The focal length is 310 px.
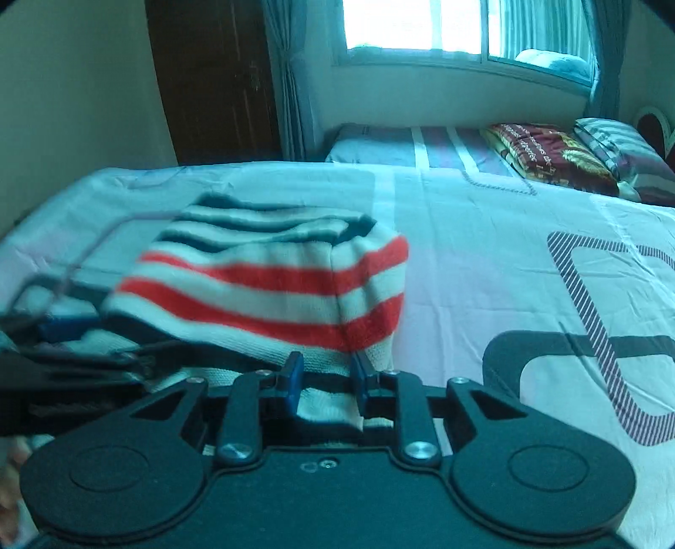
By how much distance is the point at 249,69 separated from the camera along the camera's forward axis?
149.1cm

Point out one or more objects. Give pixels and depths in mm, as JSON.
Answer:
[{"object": "garment", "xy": [262, 287], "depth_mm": 206}, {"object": "patterned sheet", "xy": [484, 253], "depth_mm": 281}]

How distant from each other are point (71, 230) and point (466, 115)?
6.028 feet

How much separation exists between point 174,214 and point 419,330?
1.151 feet

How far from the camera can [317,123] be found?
1.605 metres

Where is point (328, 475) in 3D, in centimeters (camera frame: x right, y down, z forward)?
(-0.1, 3.5, 5.2)

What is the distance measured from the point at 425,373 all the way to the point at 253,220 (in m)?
0.193

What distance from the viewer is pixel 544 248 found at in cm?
27.7

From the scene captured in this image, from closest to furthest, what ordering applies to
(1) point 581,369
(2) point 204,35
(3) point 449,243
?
(1) point 581,369 → (3) point 449,243 → (2) point 204,35

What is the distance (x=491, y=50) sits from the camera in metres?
1.272

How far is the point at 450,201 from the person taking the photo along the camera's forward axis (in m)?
0.351

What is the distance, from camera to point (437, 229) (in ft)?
1.022

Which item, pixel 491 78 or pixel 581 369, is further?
pixel 491 78

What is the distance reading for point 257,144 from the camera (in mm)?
1818

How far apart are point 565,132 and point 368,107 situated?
1.120m

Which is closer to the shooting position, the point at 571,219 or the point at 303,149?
the point at 571,219

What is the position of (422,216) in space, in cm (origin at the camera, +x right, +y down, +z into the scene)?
(10.0, -7.8, 33.0)

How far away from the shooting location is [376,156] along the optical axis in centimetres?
123.2
